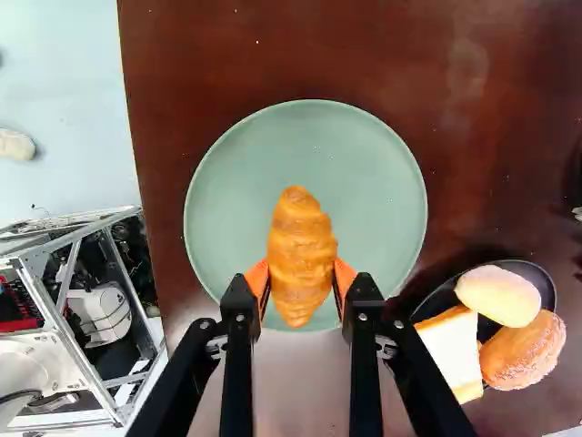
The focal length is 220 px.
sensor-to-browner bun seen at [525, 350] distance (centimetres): 27
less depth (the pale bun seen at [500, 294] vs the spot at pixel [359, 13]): spot at pixel [359, 13]
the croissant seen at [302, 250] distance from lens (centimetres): 16
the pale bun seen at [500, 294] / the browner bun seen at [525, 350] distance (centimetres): 11
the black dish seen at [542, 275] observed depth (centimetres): 29
